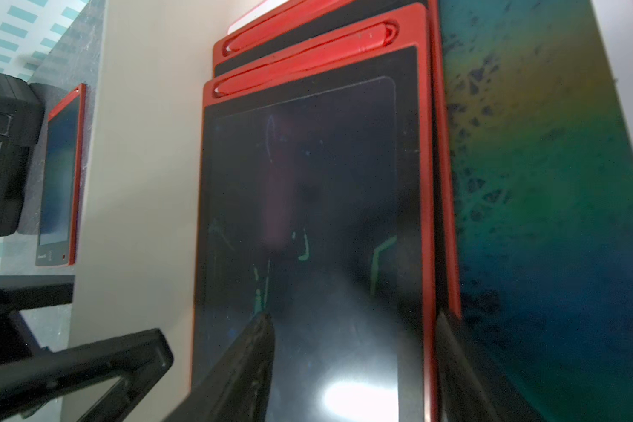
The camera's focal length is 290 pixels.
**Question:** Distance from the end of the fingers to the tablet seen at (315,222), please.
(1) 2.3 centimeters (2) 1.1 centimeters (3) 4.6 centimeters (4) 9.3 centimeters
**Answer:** 3

